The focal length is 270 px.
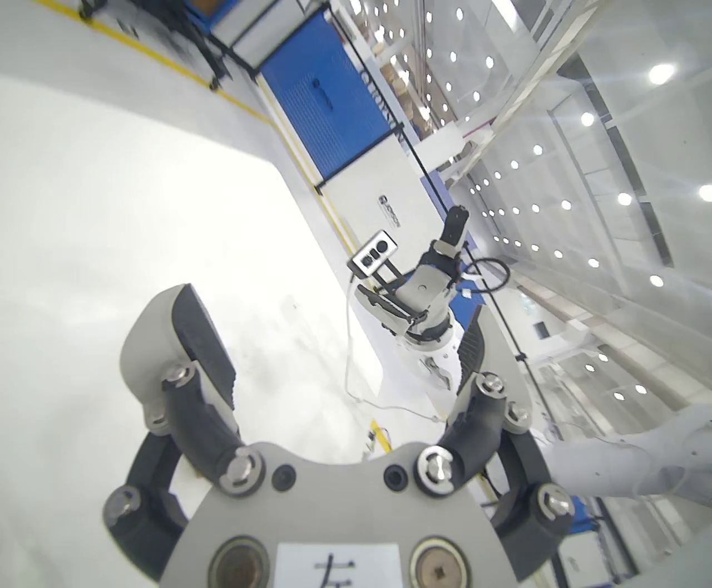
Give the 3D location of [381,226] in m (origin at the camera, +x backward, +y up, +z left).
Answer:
(-3.017, 0.763, -0.398)

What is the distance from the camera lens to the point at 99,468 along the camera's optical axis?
16.0 cm

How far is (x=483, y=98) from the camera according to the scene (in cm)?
477.8

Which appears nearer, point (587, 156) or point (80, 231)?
point (80, 231)

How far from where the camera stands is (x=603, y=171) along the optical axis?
358.5 centimetres

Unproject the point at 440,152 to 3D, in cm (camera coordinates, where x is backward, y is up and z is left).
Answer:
(-489.3, 264.2, -175.8)

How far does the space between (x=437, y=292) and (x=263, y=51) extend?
3.67 m

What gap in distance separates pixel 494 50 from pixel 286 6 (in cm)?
367.0

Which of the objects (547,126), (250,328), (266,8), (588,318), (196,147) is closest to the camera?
(250,328)

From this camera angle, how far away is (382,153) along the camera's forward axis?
9.178 feet

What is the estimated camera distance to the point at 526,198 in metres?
5.29

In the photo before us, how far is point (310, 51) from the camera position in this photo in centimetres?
266.5

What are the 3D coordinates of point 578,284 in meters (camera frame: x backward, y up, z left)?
(-5.162, 0.187, -4.701)

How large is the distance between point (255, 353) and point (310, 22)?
3.66m

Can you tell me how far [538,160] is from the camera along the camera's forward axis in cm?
452.3

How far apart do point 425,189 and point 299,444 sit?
115.30 inches

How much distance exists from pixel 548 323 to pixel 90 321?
6.44 metres

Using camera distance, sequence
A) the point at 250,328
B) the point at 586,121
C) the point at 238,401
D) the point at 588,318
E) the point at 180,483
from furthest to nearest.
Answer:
the point at 588,318, the point at 586,121, the point at 250,328, the point at 238,401, the point at 180,483

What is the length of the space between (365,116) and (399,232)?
125.9 centimetres

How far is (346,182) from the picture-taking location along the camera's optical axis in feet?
9.80

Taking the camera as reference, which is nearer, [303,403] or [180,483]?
[180,483]

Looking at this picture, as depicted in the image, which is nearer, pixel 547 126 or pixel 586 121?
pixel 586 121

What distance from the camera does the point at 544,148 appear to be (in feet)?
14.10
